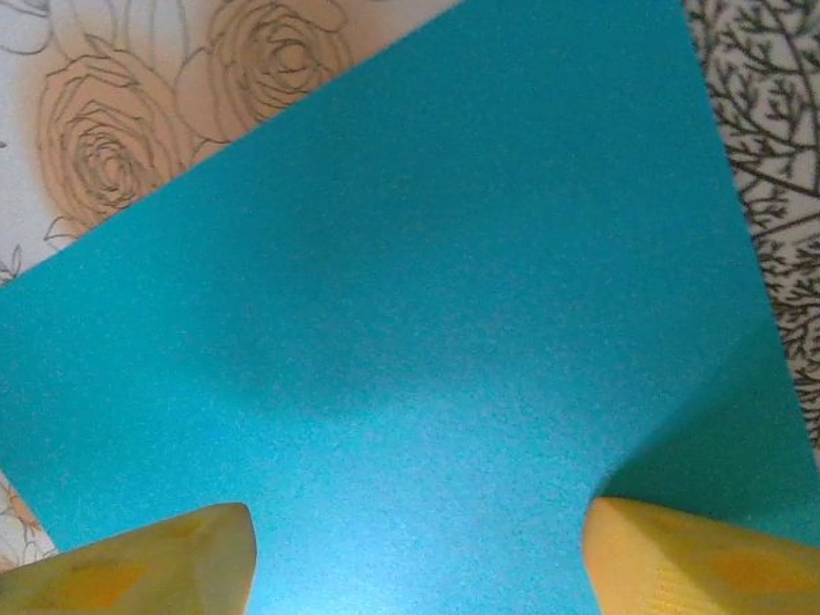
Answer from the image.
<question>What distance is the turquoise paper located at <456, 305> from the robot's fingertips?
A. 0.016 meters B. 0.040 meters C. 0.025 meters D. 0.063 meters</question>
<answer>B. 0.040 meters</answer>
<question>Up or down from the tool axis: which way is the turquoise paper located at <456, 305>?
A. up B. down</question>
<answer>A. up</answer>
